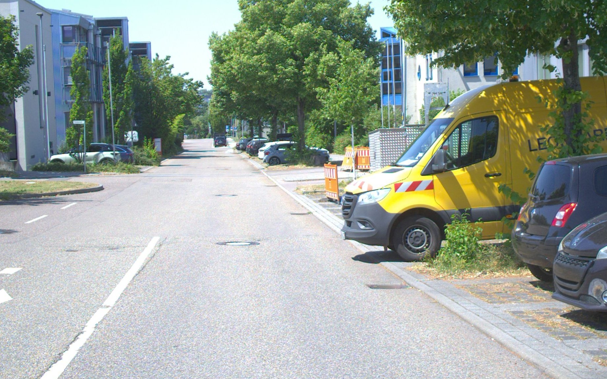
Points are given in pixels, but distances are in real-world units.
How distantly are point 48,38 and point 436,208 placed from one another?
55.7 m

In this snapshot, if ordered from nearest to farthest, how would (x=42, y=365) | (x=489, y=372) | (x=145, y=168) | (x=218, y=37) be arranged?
1. (x=489, y=372)
2. (x=42, y=365)
3. (x=145, y=168)
4. (x=218, y=37)

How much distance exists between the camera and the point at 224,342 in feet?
33.1

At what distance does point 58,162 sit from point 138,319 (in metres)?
50.4

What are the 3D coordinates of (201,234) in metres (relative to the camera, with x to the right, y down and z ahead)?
(-2.06, 0.91, 23.07)

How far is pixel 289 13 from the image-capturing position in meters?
63.5

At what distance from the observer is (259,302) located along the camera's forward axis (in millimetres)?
12870

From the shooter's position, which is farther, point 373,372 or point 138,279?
point 138,279

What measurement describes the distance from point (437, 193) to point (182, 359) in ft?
26.3

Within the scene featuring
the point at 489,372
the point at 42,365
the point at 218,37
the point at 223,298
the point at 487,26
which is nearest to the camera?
the point at 489,372

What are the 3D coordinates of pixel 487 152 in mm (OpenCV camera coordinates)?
(2954, -594, 18241)

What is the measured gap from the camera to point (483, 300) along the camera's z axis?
12181 mm

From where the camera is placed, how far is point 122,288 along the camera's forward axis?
562 inches

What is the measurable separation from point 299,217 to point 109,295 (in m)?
14.6

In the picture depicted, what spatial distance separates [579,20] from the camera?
47.3 ft

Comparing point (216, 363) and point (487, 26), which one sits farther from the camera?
point (487, 26)

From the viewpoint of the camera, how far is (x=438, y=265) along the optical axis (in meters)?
15.7

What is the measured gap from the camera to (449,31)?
14.1 m

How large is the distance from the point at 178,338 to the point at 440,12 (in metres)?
6.07

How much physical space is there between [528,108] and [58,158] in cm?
4700

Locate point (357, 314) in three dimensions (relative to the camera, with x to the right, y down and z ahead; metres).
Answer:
(0.56, 1.29, 11.78)

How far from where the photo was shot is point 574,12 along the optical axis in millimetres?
13648

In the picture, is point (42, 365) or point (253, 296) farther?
point (253, 296)
